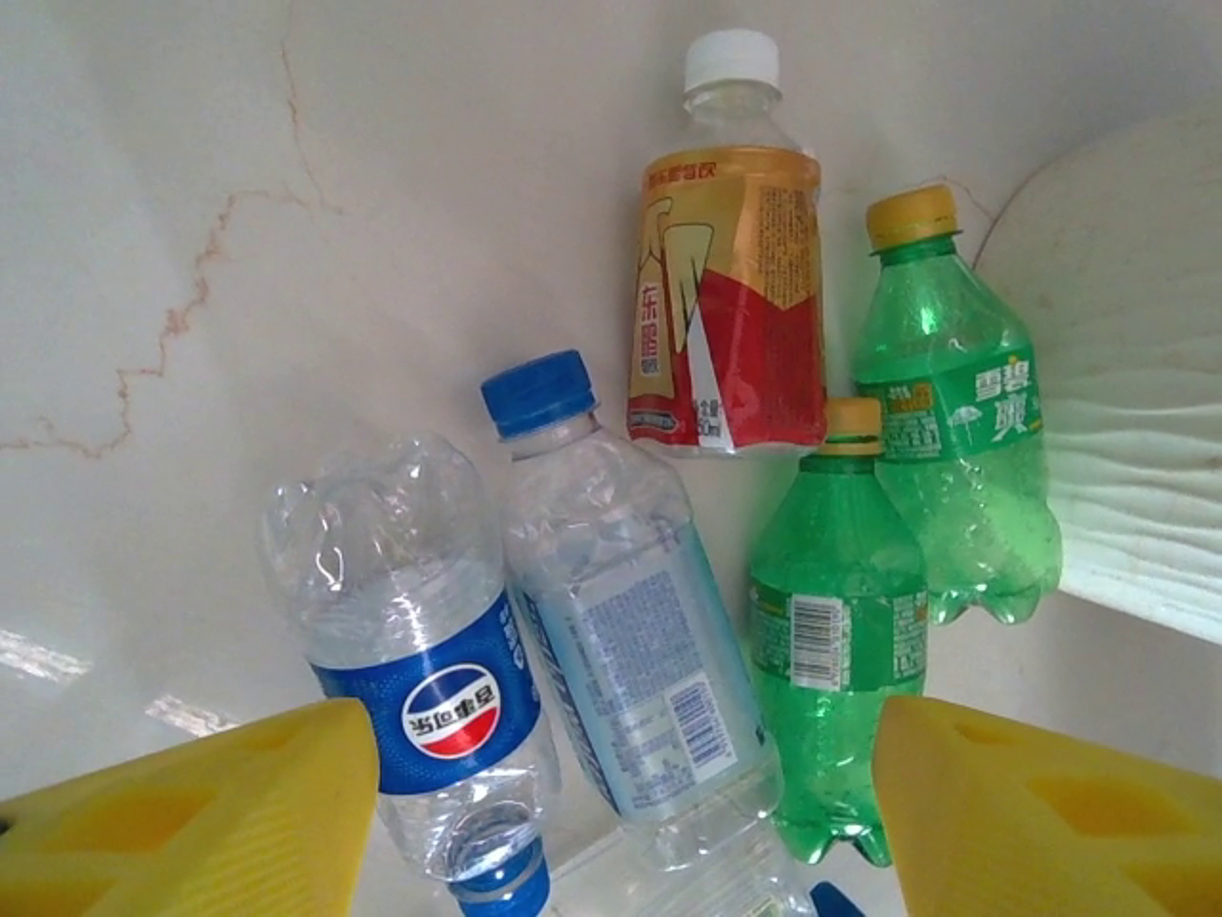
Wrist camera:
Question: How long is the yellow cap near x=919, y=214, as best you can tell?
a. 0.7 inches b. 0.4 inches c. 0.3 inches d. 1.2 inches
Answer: d

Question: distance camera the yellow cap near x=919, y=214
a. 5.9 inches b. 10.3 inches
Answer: b

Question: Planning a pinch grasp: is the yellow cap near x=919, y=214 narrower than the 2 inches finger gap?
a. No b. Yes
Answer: b

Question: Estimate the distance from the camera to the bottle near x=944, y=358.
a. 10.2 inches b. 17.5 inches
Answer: a

